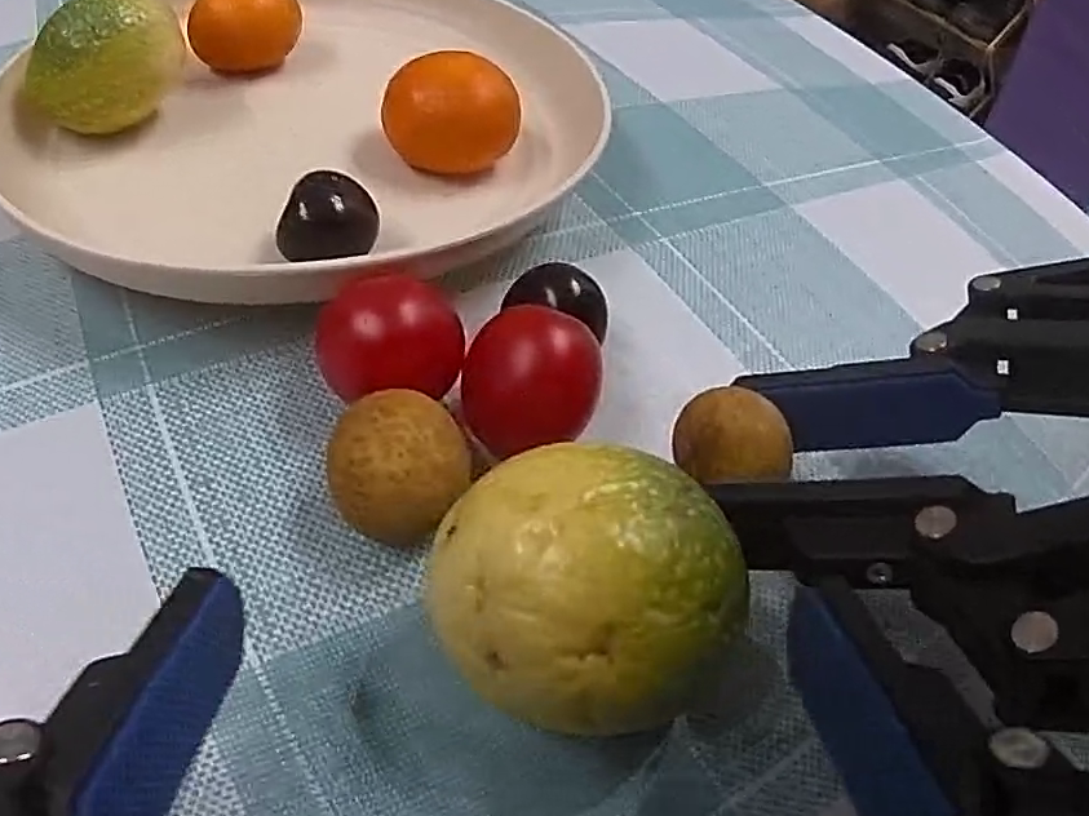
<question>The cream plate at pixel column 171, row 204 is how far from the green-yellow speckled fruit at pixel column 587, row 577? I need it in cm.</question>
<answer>19.1cm or so.</answer>
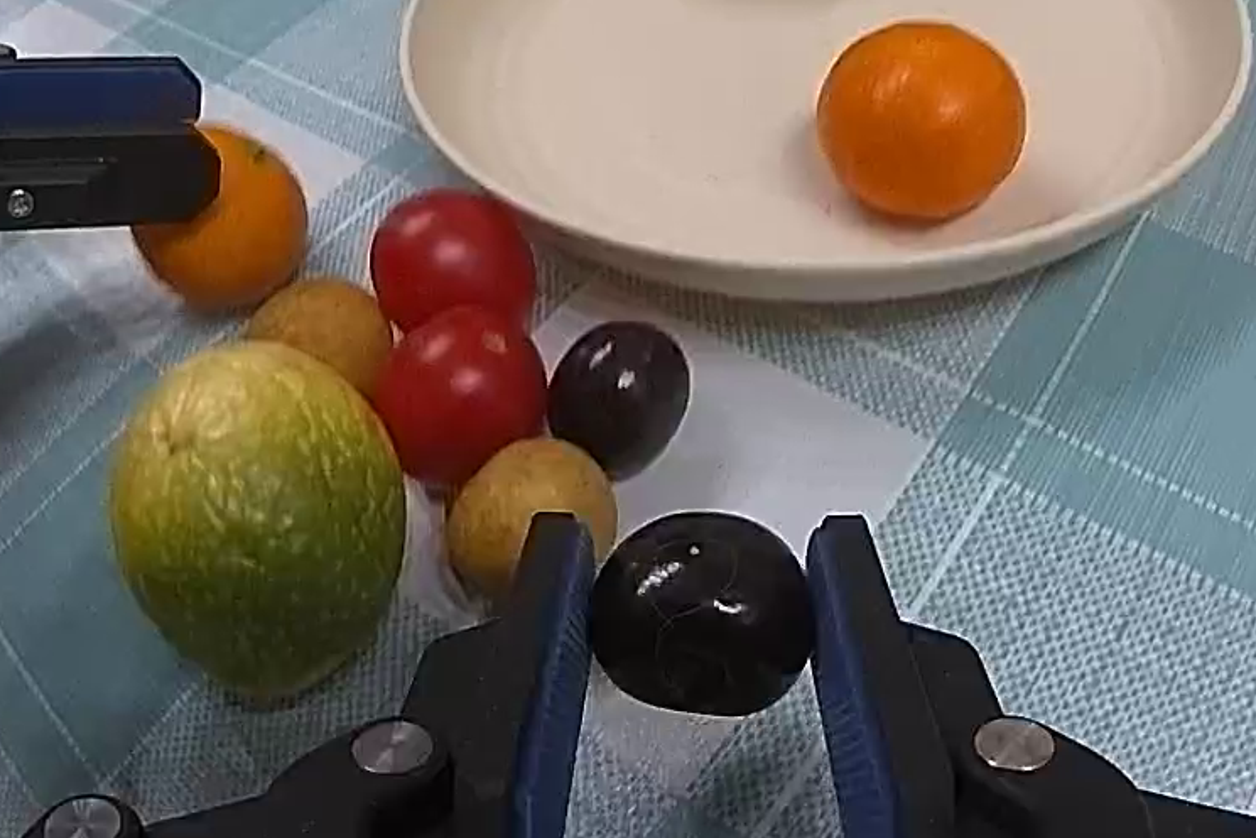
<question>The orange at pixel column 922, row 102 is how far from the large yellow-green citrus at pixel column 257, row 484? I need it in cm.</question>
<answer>13.3cm or so.</answer>
